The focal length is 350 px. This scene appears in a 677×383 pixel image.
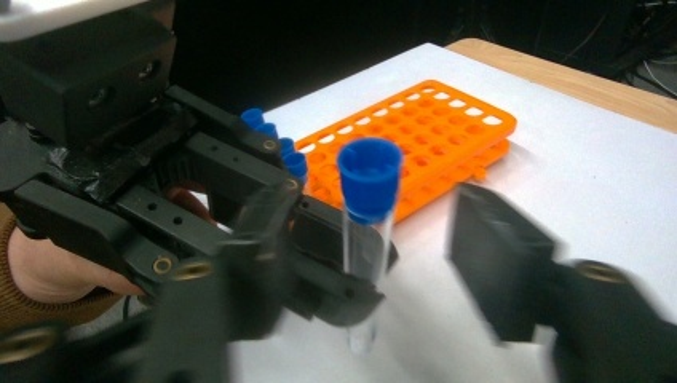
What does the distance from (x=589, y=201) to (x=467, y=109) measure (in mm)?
138

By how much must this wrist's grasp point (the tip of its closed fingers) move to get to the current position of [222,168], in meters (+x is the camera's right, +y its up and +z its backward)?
(-0.058, 0.016, -0.035)

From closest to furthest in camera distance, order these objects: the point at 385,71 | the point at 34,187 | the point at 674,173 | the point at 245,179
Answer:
the point at 34,187 < the point at 245,179 < the point at 674,173 < the point at 385,71

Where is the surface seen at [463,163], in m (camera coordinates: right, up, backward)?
(0.118, 0.026, -0.325)

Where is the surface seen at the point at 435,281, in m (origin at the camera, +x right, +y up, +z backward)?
(0.076, -0.071, -0.272)

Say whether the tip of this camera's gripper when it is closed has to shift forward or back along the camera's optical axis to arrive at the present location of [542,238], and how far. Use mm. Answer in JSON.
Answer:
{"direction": "back", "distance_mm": 38}

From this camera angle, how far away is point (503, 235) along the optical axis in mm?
77

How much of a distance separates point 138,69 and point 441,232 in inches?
10.05

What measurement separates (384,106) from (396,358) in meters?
0.250

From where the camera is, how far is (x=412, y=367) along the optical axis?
23.0cm

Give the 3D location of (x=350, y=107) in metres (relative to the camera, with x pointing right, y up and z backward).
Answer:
(0.017, 0.115, -0.477)

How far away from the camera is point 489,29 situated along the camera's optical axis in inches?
57.15

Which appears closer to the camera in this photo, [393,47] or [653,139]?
[653,139]

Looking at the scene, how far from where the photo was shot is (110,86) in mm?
121

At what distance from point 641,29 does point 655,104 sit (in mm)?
1408

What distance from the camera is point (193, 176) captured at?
0.514ft

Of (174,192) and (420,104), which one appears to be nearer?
(174,192)

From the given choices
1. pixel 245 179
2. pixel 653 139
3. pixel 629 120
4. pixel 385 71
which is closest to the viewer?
pixel 245 179

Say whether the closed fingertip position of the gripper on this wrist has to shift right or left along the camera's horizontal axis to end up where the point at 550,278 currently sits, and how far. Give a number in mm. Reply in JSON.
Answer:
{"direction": "right", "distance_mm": 36}

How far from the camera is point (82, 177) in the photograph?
0.118 meters

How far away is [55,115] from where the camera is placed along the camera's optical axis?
111mm

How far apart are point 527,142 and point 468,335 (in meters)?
0.229

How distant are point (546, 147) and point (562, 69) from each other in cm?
21.3

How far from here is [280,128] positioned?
46.9 cm

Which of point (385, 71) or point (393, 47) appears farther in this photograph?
point (393, 47)

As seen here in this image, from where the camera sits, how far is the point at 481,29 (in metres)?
1.468

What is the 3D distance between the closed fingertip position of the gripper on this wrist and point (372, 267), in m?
0.023
